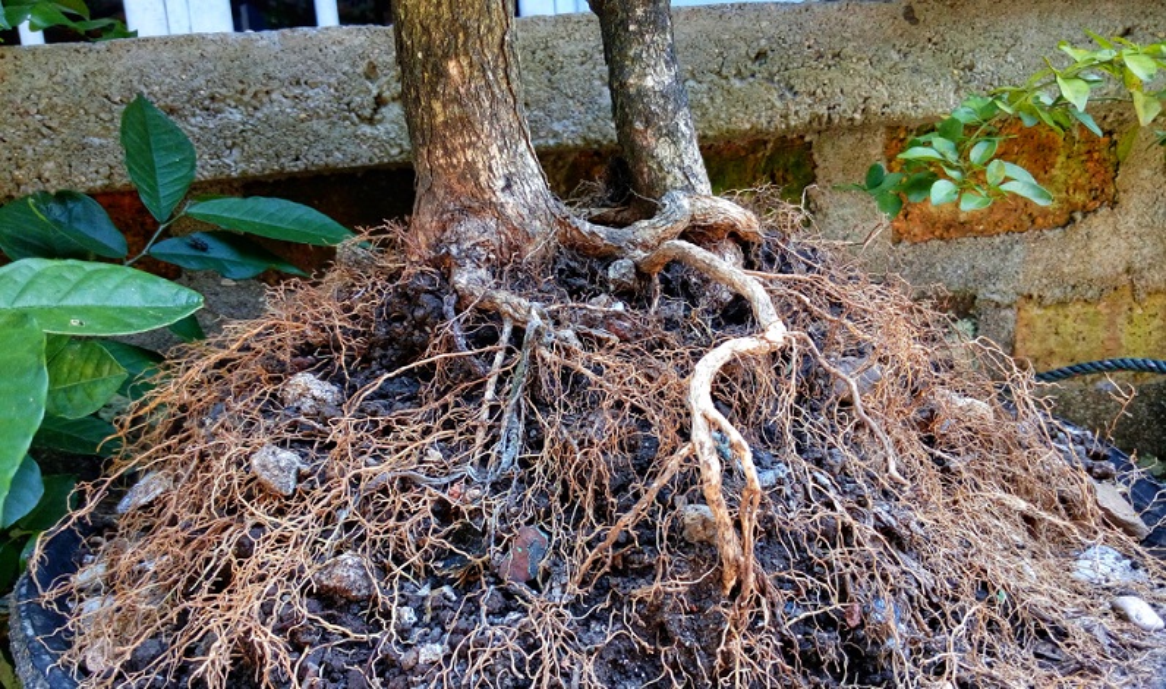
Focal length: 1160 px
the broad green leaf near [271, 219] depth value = 66 centimeters
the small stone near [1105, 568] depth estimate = 56 centimeters
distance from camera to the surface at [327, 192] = 78 centimeters
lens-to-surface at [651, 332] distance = 56 centimeters
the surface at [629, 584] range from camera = 49 centimeters
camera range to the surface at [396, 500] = 51 centimeters
